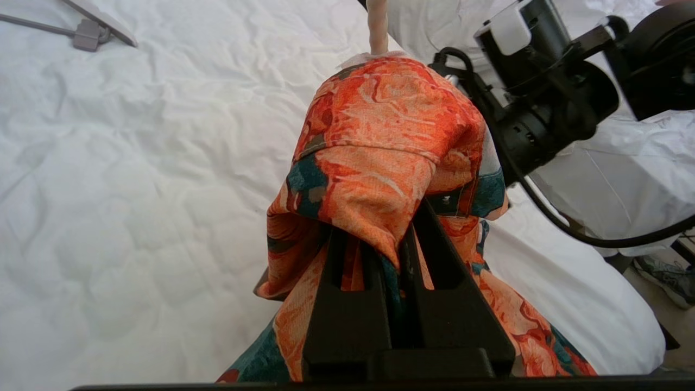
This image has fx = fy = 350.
Could you estimate how far the point at 468,140 is from the camera?

Its depth is about 10.2 centimeters.

The point at 327,22 — depth?

It's 66.6 centimeters away.

From the camera's viewpoint, is the point at 353,40 closer in than the point at 178,361? (Y/N)

N

From where the camera stands, is the point at 544,77 or the point at 86,314 closer?

The point at 544,77 is closest.

